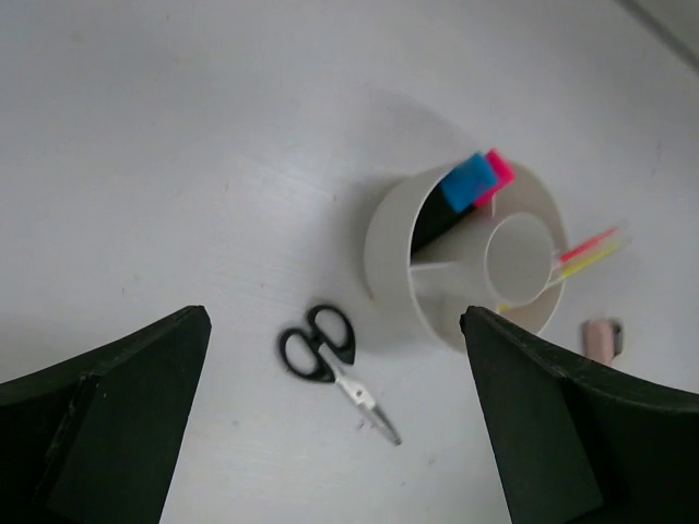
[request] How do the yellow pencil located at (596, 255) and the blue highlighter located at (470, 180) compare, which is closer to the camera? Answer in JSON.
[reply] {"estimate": "blue highlighter"}
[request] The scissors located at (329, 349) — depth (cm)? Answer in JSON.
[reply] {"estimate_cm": 35.7}
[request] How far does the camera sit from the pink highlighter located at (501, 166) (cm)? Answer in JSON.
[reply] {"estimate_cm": 28.9}
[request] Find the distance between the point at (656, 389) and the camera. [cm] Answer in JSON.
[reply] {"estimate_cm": 7.7}
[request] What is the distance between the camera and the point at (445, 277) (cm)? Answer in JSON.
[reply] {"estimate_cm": 30.4}
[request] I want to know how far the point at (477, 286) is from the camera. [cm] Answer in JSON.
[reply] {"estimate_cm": 28.8}
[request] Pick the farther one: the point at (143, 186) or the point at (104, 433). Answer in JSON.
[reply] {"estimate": "point at (143, 186)"}
